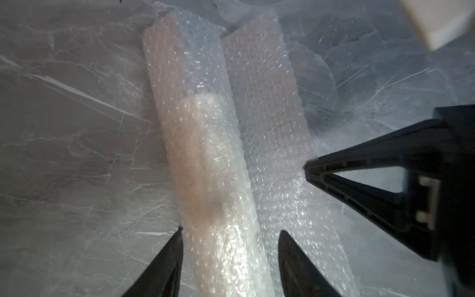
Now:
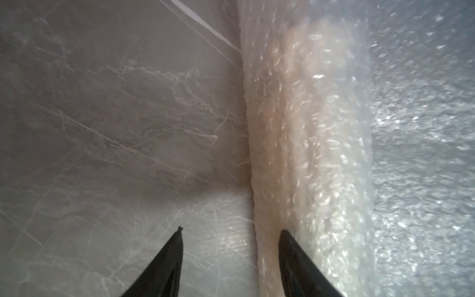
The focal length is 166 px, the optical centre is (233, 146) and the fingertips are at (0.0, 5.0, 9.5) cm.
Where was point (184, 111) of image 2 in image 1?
[80, 161]
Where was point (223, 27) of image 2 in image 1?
[101, 95]
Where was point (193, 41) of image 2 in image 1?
[78, 109]
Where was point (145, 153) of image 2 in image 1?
[52, 202]
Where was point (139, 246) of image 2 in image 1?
[57, 281]
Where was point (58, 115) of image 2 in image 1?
out of view
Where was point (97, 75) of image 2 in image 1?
[2, 151]
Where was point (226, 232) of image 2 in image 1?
[132, 248]
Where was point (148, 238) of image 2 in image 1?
[64, 272]
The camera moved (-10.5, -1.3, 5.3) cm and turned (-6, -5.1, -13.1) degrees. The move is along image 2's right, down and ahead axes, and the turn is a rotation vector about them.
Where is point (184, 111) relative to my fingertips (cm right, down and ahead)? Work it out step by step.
Same point in image 1: (80, 161)
Lens distortion: small
Corrected for the turn = (80, 161) rotated by (6, 5.1, 13.1) degrees = (107, 112)
Parallax in x = 107 − 184 = -77 px
Pixels from centre = 107 − 233 = -126 px
Depth = (focal length × move right − pixels from centre × move ahead) / parallax = (166 × (-10.5) − (-126) × 5.3) / (-77) = (-1743 − (-667.8)) / (-77) = -1075.2 / (-77) = 14.0 cm
Right of the camera ≈ -4.1 cm
Down from the camera ≈ -2.7 cm
Offset = (right, down, depth) − fingertips = (-4.1, -2.7, 14.0) − (0.0, 5.0, 9.5) = (-4.1, -7.7, 4.5) cm
Would the fingertips close on that exact spot? no
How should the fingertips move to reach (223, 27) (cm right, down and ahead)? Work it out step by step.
Same point in image 1: (101, 95)
Lens distortion: small
Corrected for the turn = (101, 95) rotated by (6, 5.1, 13.1) degrees = (134, 52)
Parallax in x = 134 − 223 = -89 px
Pixels from centre = 134 − 233 = -99 px
Depth = (focal length × move right − pixels from centre × move ahead) / parallax = (166 × (-10.5) − (-99) × 5.3) / (-89) = (-1743 − (-524.7)) / (-89) = -1218.3 / (-89) = 13.7 cm
Right of the camera ≈ -0.9 cm
Down from the camera ≈ -9.2 cm
Offset = (right, down, depth) − fingertips = (-0.9, -9.2, 13.7) − (0.0, 5.0, 9.5) = (-0.9, -14.2, 4.2) cm
Would the fingertips close on that exact spot? no
